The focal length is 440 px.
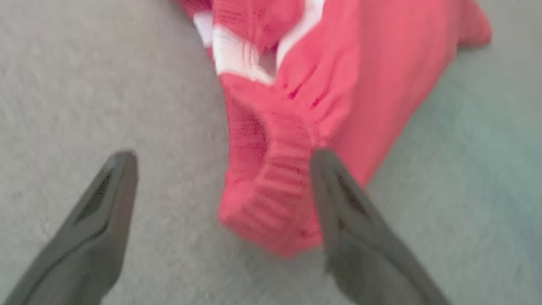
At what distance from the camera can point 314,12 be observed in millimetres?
183

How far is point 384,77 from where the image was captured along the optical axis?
0.190 meters

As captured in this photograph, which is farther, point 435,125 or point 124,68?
point 435,125

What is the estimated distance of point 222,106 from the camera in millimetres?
193

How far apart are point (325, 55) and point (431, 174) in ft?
0.318

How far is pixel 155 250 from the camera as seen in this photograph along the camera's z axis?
13.7cm

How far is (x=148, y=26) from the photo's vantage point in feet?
0.689

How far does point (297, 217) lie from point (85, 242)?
6.5 centimetres

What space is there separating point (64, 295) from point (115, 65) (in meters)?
0.137

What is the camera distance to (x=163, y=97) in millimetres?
181

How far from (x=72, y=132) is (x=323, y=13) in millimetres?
111

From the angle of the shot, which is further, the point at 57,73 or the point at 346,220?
the point at 57,73

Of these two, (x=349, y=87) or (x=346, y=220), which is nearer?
(x=346, y=220)

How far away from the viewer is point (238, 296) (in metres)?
0.141

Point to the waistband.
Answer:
(270, 180)

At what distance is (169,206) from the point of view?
14.9cm

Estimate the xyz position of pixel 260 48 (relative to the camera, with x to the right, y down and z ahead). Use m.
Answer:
(-0.004, -0.041, 0.171)

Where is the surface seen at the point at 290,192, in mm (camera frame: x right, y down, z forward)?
(5, 11, 122)
